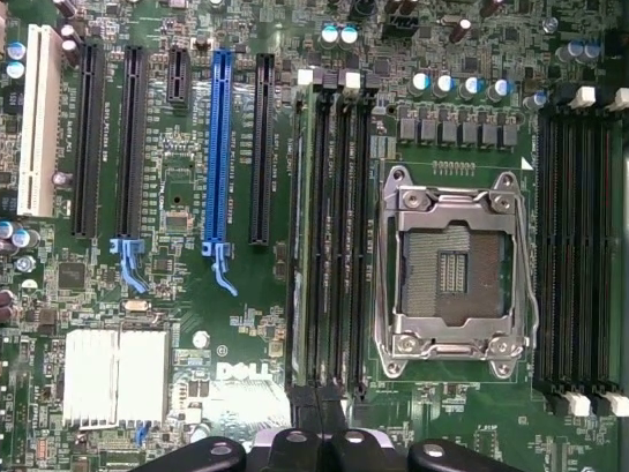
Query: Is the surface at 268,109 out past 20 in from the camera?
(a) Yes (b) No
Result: b
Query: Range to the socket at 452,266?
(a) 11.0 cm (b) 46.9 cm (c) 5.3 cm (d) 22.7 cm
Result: d
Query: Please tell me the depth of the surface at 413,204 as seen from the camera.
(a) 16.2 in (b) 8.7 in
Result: b
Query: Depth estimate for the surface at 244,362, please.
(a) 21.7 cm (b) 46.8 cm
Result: a
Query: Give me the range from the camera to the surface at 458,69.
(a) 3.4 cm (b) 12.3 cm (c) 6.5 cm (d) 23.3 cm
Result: d
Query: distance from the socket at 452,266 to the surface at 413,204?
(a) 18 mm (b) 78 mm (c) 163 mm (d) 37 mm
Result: d
